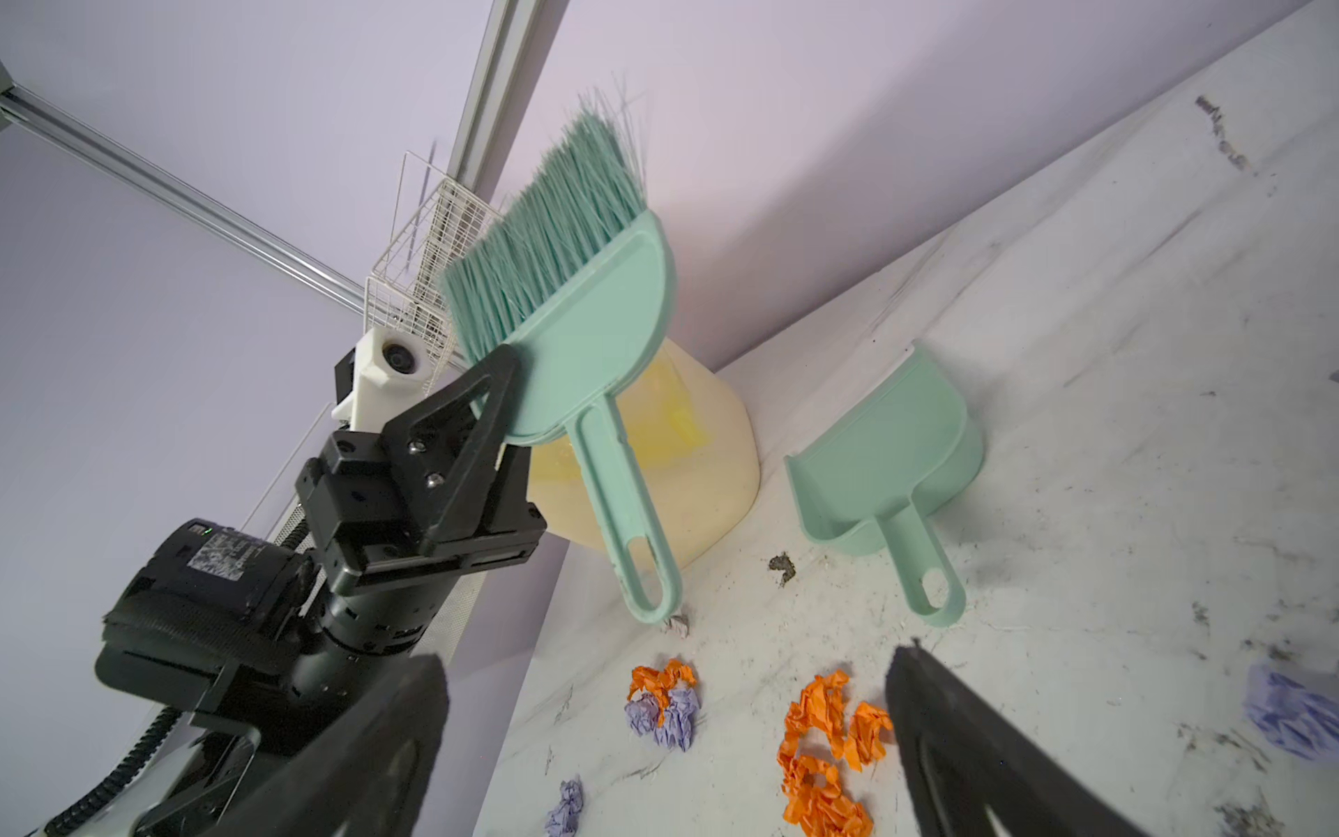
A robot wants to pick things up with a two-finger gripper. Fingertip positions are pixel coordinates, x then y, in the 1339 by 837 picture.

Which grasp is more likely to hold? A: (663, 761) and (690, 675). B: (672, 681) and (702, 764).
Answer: A

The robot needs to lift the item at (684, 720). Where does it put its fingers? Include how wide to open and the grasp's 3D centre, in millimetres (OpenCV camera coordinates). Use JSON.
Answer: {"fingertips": [[665, 760], [702, 685]], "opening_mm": 66, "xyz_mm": [19, 253, 400]}

